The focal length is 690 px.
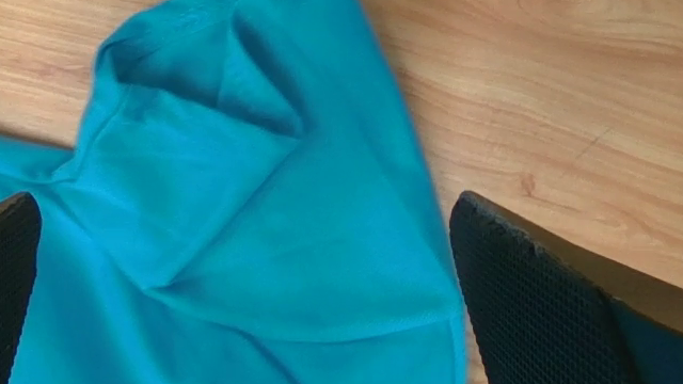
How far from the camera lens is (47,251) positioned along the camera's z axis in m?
0.28

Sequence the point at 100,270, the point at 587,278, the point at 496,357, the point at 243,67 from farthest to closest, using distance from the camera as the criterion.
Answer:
the point at 100,270
the point at 243,67
the point at 496,357
the point at 587,278

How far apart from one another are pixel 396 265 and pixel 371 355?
0.135 feet

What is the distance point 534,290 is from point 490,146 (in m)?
0.16

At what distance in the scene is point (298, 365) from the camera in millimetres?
294

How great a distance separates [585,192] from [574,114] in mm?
30

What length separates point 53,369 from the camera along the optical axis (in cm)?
29.5

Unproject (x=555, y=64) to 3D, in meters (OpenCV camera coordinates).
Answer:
(0.077, -0.047, 0.259)

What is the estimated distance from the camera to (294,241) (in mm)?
278

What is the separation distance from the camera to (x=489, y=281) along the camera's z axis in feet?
0.43

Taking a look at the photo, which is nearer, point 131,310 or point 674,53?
point 674,53

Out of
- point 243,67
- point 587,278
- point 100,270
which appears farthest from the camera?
point 100,270

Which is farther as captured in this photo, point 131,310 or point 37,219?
point 131,310

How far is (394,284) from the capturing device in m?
0.28

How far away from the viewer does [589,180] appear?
272 mm

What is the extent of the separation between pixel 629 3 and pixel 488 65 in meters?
0.05

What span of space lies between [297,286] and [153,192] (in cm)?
6.9

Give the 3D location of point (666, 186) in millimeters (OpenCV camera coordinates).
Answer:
(119, -3, 273)

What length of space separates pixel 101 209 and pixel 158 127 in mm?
42

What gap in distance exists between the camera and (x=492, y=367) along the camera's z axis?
0.13 meters

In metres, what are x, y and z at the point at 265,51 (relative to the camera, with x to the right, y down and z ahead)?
(-0.029, -0.053, 0.254)

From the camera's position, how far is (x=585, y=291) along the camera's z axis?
9.5cm

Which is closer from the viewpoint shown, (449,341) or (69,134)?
(69,134)
